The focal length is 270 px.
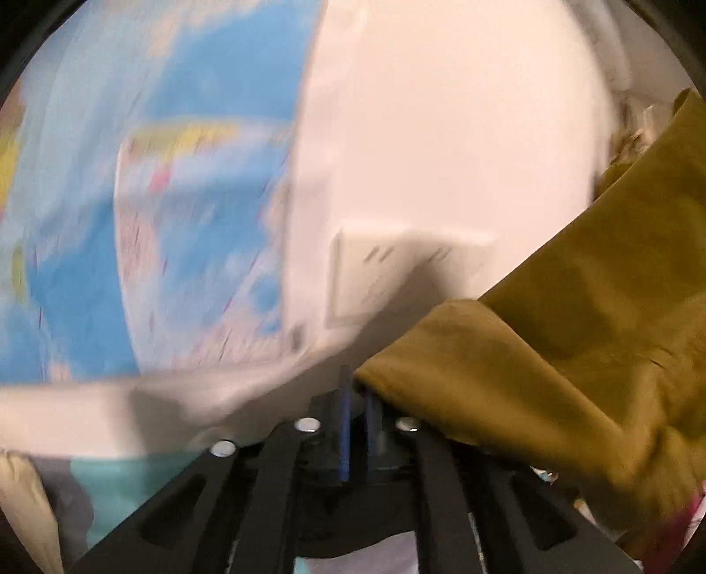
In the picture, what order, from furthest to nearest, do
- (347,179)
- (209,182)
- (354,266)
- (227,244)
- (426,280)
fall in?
1. (426,280)
2. (354,266)
3. (347,179)
4. (227,244)
5. (209,182)

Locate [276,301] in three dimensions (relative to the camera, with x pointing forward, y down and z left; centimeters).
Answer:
(21.5, -0.2, 6.4)

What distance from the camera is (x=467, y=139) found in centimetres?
25.0

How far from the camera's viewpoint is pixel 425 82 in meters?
0.195

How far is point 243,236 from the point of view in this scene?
180 mm

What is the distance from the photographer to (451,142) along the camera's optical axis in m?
0.241

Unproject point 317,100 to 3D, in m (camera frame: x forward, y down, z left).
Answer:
(0.162, -0.153, 0.028)

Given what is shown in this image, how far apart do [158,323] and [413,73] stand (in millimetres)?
308

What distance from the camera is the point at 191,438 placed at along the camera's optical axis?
21.6cm

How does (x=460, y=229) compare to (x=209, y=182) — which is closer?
(x=209, y=182)

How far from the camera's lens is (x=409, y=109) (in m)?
0.202

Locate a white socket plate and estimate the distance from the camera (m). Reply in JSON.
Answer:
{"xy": [397, 274], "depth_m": 0.270}

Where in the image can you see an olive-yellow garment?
[573,353]

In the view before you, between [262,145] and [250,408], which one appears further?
[250,408]

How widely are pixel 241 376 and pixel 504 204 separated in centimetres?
39.1

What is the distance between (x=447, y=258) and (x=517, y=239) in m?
0.187

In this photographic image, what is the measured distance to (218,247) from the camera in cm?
17.3

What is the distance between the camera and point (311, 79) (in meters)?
0.151

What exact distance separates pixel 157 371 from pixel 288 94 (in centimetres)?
23.7
